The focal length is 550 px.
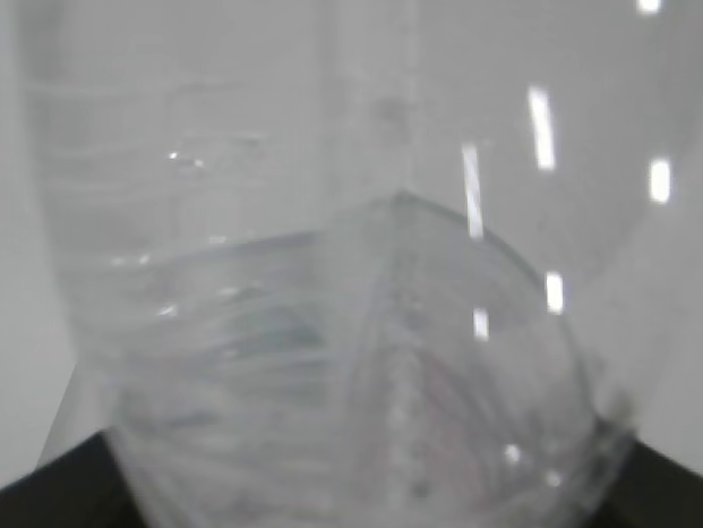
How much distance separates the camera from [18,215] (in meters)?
0.424

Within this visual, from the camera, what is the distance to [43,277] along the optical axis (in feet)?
1.493

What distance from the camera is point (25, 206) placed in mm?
429

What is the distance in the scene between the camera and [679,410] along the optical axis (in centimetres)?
31.1

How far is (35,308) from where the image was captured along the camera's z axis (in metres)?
0.448

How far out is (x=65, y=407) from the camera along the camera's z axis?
482 millimetres

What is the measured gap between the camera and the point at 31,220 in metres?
0.436

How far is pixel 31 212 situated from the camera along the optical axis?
436mm
